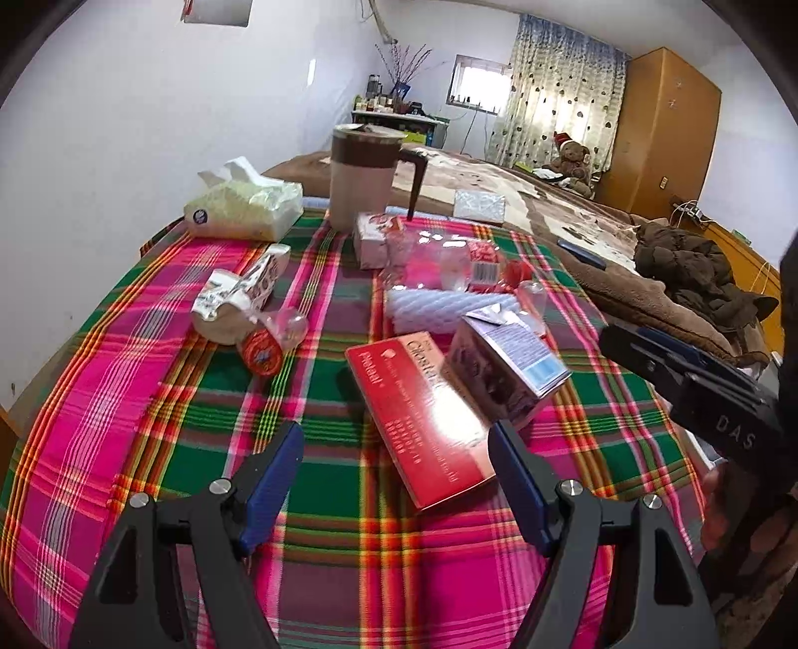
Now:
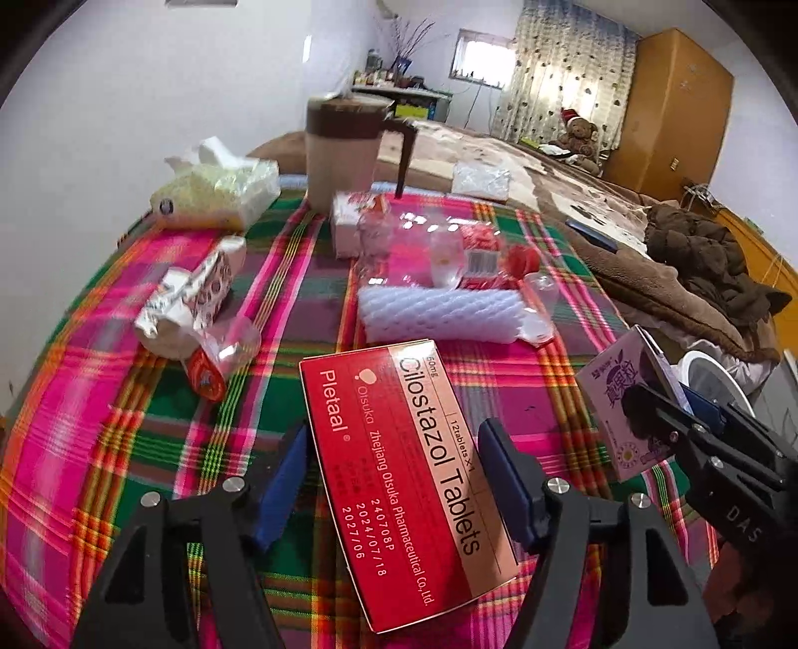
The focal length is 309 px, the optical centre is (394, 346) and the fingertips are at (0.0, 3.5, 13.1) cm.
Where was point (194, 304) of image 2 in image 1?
[251, 295]
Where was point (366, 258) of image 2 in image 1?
[391, 267]
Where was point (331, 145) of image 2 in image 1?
[353, 171]
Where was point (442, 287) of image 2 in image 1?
[454, 290]
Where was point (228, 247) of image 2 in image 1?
[276, 252]
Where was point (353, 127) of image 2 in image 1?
[373, 156]
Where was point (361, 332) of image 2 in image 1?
[388, 326]
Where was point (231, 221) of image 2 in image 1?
[264, 234]
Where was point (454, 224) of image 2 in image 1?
[462, 240]
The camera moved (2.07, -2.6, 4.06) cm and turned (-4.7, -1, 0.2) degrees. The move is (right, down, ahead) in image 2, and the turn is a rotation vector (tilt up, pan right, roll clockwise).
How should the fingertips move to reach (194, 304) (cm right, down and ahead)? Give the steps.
Match in image 1: (251, 295)
Lens distortion: too large to triangulate
Estimated depth ~ 14.7 cm
Right of the camera ~ -11.3 cm
Down from the camera ~ -2.4 cm
Offset = (right, down, depth) - fingertips = (-11.3, -2.4, 14.7) - (0.0, 3.5, 13.1) = (-11.3, -5.9, 1.6) cm
If I closed now, would that point be between the fingertips? no
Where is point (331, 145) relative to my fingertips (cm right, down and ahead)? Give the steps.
Match in image 1: (353, 171)
Lens distortion: too large to triangulate
Estimated depth ~ 25.0 cm
Right of the camera ~ -6.1 cm
Down from the camera ~ -19.6 cm
Offset = (right, down, depth) - fingertips = (-6.1, -19.6, 25.0) - (0.0, 3.5, 13.1) = (-6.1, -23.1, 11.9) cm
If I closed now, would that point be between the fingertips? no
